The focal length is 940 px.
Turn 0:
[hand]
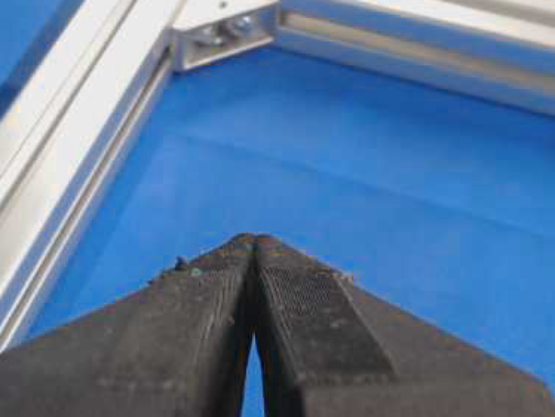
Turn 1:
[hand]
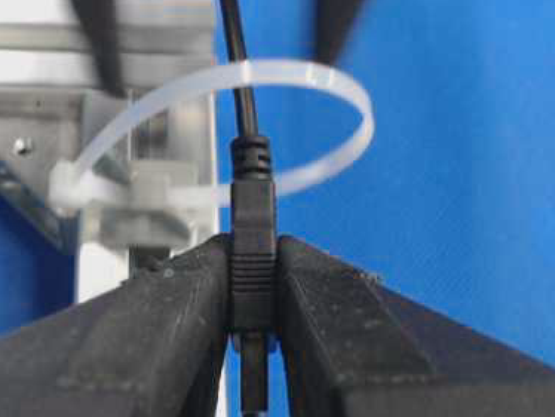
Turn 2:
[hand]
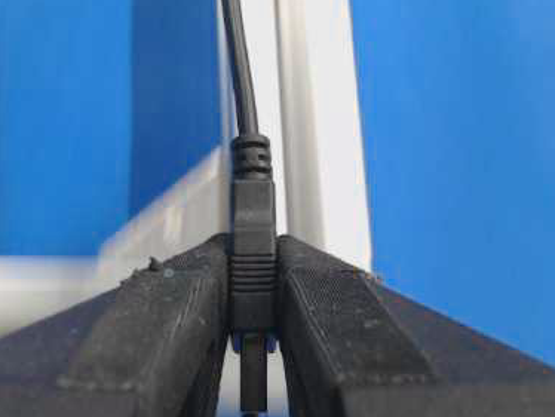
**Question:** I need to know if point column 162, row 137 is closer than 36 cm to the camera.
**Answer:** Yep

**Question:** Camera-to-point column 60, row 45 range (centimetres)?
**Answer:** 23 cm

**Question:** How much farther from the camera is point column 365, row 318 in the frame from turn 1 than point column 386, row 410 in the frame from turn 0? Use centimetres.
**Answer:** 3 cm

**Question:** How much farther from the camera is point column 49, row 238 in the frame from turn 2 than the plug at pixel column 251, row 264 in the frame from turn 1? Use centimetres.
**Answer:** 6 cm

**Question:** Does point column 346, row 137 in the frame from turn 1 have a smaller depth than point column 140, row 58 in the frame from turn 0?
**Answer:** Yep

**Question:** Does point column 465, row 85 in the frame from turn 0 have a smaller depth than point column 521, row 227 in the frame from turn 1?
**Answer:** Nope

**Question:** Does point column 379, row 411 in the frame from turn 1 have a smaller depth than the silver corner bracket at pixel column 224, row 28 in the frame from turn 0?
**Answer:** Yep

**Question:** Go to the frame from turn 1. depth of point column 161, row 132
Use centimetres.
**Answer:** 21 cm

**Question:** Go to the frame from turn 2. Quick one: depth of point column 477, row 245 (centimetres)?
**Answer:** 22 cm

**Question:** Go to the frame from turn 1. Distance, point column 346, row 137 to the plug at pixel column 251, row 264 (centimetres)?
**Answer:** 11 cm

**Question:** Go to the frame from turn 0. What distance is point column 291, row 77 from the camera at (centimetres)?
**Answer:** 33 cm

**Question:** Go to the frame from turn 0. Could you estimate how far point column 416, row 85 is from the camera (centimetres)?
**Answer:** 34 cm

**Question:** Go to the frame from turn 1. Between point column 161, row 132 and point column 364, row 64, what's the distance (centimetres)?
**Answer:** 8 cm

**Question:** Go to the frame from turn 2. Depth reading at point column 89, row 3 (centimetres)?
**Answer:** 24 cm

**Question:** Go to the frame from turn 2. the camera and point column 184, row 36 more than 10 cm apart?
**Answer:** Yep

